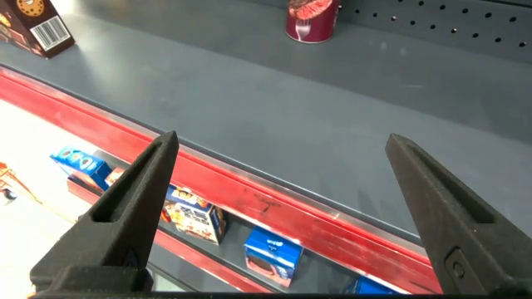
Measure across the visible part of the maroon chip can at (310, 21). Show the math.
Actual span ≈ 6.3 cm
Edges: (287, 21), (335, 21)
Apparent span = 335 - 287 = 48 px
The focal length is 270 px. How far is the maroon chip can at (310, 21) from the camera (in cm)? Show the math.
Distance = focal length * actual span / apparent span = 270 * 6.3 / 48 = 35.4 cm
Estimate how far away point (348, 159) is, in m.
0.248
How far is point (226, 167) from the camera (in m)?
0.234
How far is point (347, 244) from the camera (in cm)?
20.9
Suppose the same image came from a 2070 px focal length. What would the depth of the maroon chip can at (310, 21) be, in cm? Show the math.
Distance = focal length * actual span / apparent span = 2070 * 6.3 / 48 = 271.7 cm
